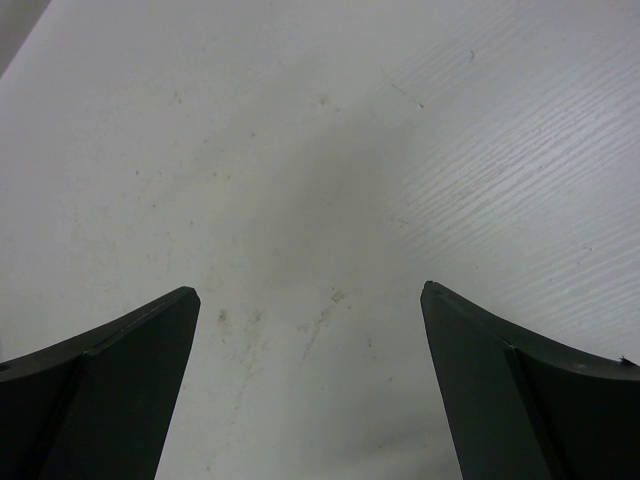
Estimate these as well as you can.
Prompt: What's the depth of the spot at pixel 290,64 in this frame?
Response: 275 mm

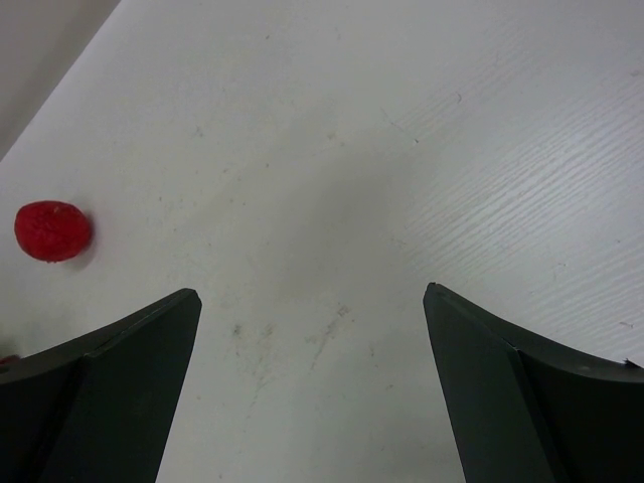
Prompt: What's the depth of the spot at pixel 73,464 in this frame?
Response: 78 mm

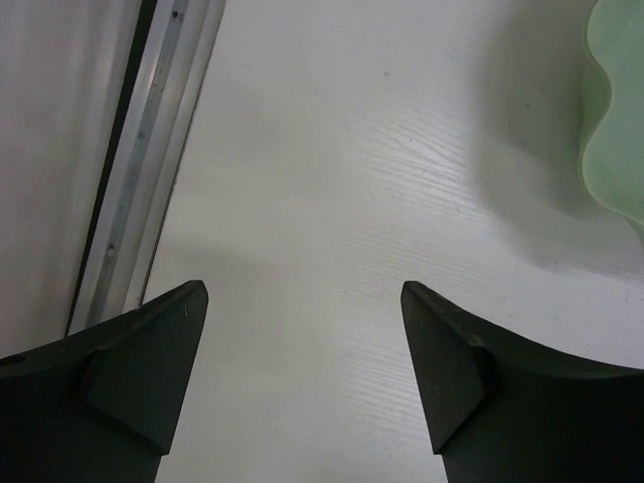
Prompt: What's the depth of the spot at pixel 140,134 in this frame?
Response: 235 mm

